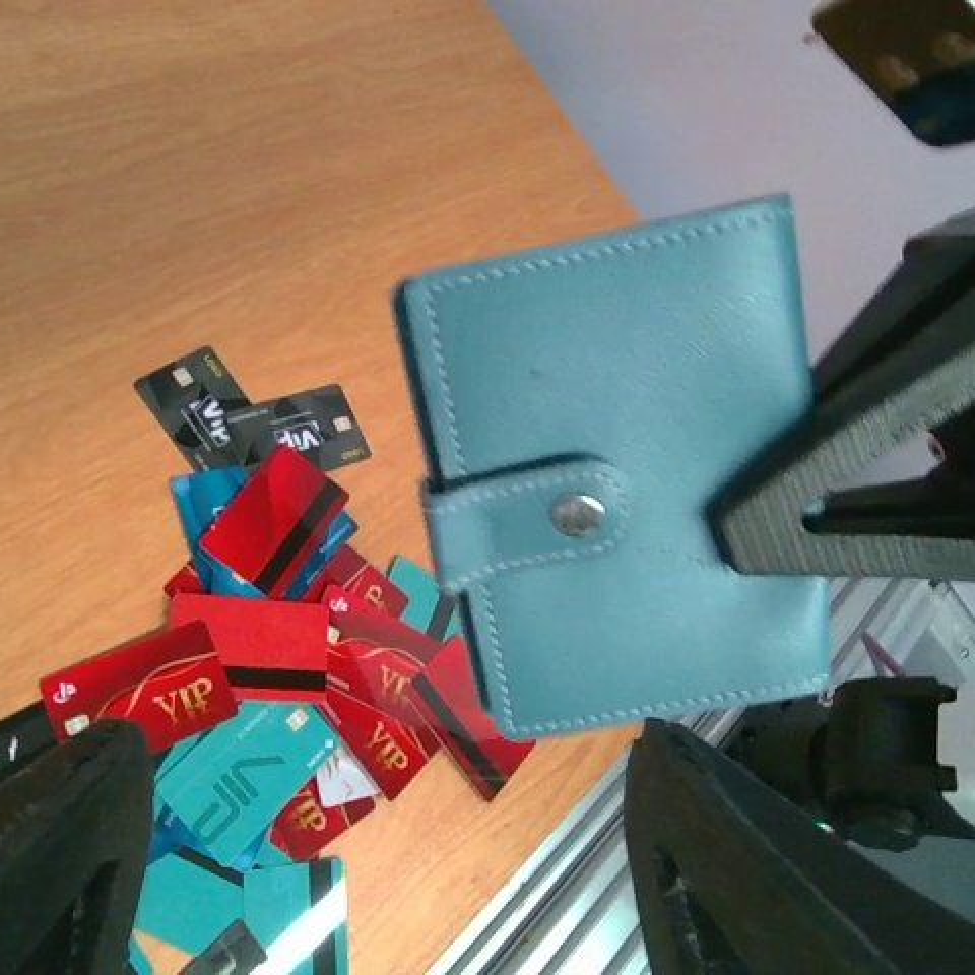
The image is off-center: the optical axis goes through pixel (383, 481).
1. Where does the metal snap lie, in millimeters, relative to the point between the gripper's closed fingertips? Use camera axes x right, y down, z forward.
[38, -28, 62]
